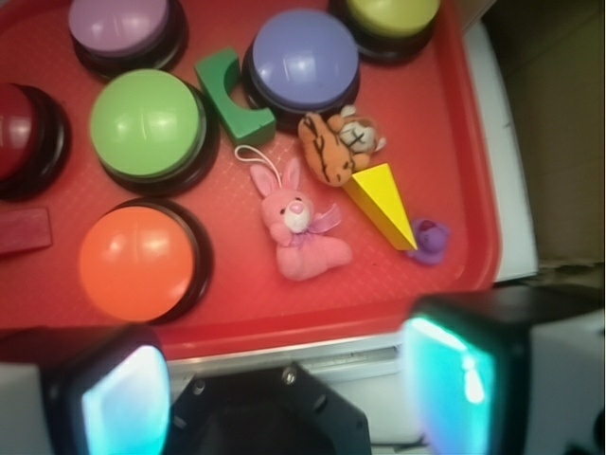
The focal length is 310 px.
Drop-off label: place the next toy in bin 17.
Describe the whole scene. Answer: Several colourful round buttons with black bases sit alongside toy blocks and small stuffed toys. They are all gathered on a red surface with a raised rim. Dark gripper parts, with glowing bluish-green areas, show along the near edge of the view.
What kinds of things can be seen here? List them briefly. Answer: Round buttons, toy blocks, small plush toys, a small purple toy, a tray and gripper parts.
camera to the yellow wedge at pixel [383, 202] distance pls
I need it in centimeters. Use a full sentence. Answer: The yellow wedge at pixel [383, 202] is at a depth of 20.2 cm.
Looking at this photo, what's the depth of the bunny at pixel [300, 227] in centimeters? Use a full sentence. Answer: Looking through the camera, the bunny at pixel [300, 227] is about 19.3 cm away.
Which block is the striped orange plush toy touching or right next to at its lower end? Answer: The yellow wedge-shaped block.
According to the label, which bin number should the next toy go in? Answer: The next toy should go in bin 17.
